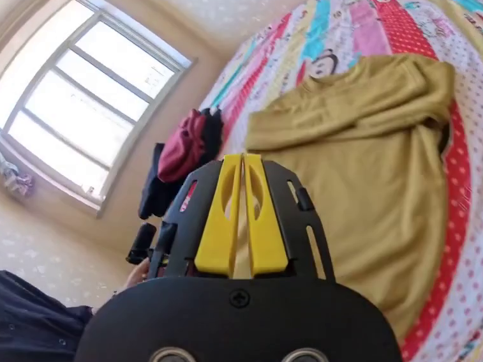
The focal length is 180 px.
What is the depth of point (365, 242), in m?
0.19
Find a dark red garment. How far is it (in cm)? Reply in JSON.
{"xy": [182, 151], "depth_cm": 64.1}
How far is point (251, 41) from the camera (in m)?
1.39
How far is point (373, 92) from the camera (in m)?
0.28
